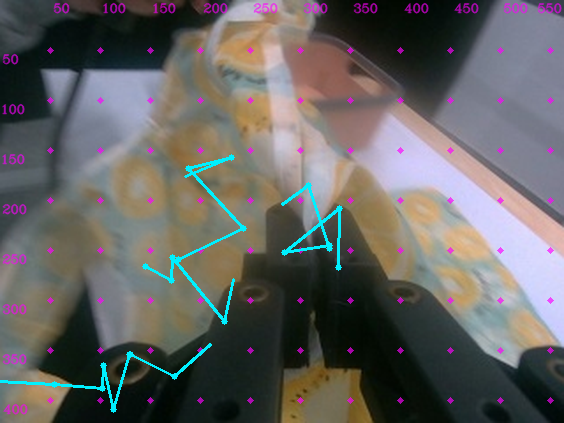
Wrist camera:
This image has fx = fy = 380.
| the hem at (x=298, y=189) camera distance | 97 mm |
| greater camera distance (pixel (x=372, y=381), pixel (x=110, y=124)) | pixel (x=110, y=124) |
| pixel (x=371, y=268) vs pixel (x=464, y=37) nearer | pixel (x=371, y=268) |
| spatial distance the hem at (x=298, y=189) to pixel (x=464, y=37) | 2008 mm |
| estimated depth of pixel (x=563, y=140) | 1585 mm |
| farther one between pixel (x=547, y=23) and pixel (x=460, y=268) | pixel (x=547, y=23) |
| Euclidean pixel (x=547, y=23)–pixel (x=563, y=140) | 466 mm |
